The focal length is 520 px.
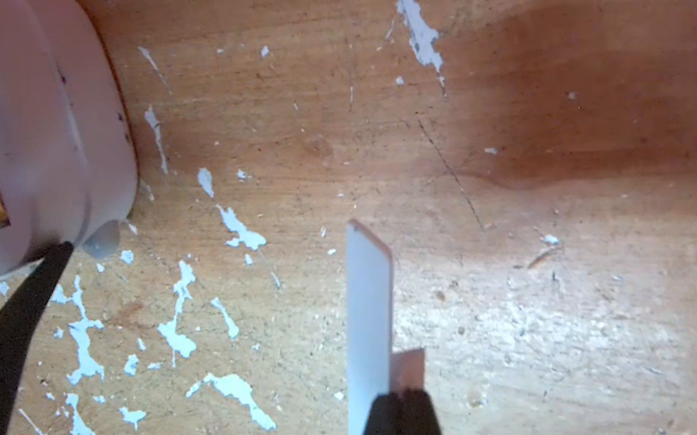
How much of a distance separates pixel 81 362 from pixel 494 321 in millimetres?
184

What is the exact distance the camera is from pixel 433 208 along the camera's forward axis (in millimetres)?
153

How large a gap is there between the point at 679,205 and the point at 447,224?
6.1 cm

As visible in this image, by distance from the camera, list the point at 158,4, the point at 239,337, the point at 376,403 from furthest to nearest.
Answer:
the point at 239,337
the point at 158,4
the point at 376,403

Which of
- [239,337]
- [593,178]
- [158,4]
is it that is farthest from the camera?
[239,337]

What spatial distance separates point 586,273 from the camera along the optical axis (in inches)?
5.48

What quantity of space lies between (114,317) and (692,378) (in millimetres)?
207

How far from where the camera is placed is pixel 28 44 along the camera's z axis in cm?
17.2

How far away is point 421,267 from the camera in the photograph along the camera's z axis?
6.36 inches

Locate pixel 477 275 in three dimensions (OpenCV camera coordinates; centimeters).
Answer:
(3.8, 1.5, 15.4)

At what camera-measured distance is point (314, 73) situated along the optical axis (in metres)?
0.158

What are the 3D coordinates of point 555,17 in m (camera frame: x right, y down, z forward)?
(0.053, -0.047, 0.122)

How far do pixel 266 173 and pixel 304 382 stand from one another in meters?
0.071

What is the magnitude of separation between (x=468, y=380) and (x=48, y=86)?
0.520 feet

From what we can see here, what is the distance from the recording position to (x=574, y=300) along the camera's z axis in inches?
5.63

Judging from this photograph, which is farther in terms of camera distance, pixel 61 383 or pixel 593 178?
pixel 61 383

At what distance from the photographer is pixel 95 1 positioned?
7.39 inches

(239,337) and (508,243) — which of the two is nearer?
(508,243)

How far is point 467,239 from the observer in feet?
0.498

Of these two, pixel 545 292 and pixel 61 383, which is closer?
pixel 545 292

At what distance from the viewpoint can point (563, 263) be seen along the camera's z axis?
14.1 centimetres

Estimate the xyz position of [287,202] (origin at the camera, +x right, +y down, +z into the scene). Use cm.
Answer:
(-1.9, -0.6, 17.7)
